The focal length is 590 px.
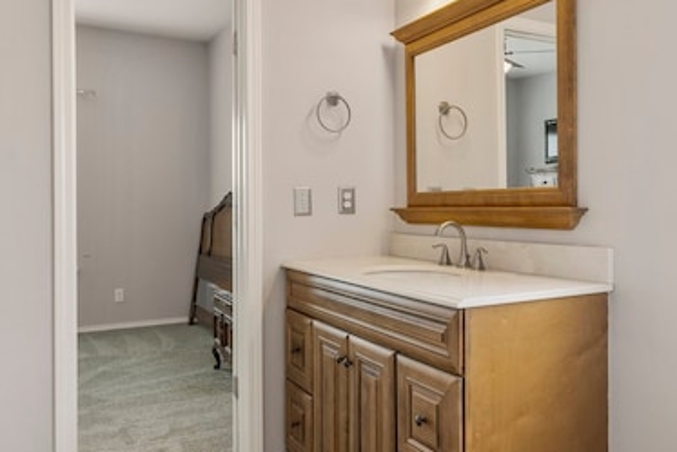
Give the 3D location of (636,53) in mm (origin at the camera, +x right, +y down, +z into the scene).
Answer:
(814, -472, 1533)

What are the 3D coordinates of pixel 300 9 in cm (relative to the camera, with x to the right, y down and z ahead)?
(-15, -91, 251)

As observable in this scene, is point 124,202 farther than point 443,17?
Yes

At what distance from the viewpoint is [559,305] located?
1.57m

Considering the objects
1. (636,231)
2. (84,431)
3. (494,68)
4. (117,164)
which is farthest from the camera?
(117,164)

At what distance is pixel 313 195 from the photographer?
8.39ft

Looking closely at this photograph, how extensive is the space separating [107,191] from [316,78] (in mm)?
3175

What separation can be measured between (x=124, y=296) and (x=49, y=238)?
3234mm

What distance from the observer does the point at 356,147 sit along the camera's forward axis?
2.63m

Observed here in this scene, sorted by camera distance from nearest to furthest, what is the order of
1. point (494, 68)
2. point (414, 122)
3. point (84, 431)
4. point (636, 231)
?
point (636, 231) < point (494, 68) < point (414, 122) < point (84, 431)

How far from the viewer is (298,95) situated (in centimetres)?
251

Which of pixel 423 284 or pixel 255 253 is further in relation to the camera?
pixel 255 253

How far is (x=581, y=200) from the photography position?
5.65 ft

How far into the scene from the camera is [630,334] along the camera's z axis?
62.2 inches

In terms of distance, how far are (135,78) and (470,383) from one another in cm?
457

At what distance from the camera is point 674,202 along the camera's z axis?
1.45 m

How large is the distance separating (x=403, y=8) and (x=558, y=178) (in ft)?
4.06

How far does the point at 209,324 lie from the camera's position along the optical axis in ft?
16.9

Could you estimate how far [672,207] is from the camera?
4.77 feet

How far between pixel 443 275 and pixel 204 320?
3552 mm

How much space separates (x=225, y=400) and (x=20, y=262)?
1626 mm

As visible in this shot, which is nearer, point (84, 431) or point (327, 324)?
point (327, 324)

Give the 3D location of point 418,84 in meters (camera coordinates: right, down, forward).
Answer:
(0.35, -0.61, 2.53)
